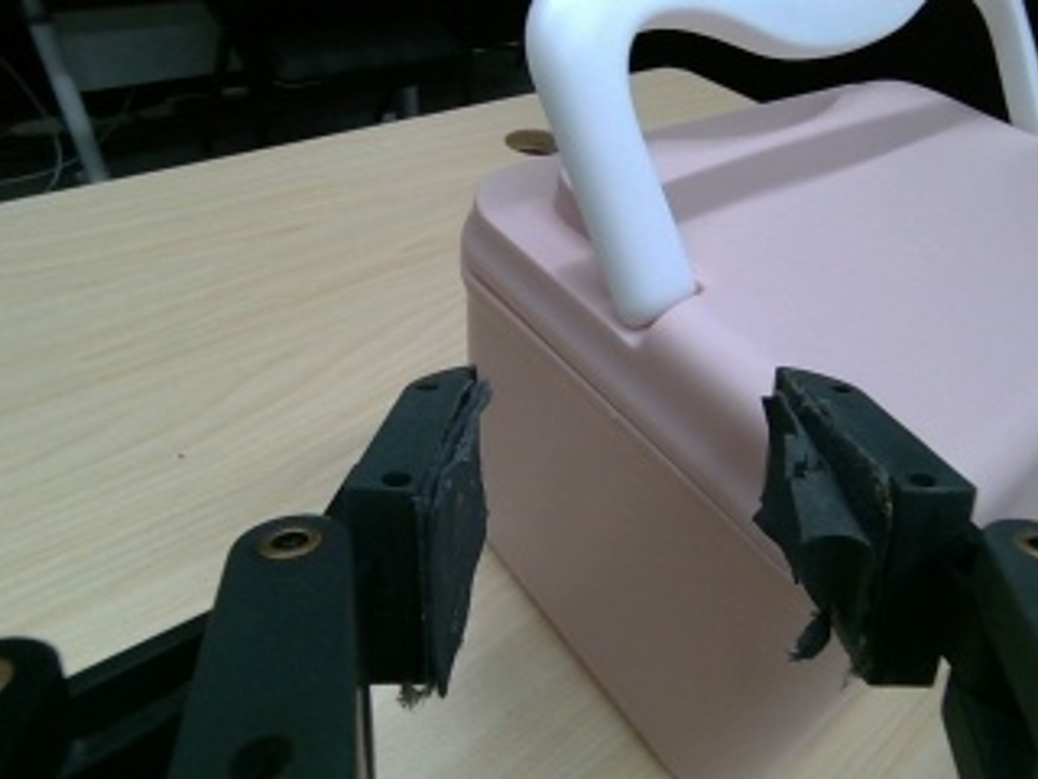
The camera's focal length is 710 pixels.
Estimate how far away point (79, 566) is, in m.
0.26
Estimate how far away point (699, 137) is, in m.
0.21
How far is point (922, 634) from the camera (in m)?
0.07
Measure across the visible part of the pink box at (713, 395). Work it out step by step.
Physical size ≈ 22.9 cm
Edges: (524, 580), (996, 121)
Apparent size = √((996 - 524)² + (580 - 121)²) = 658 px
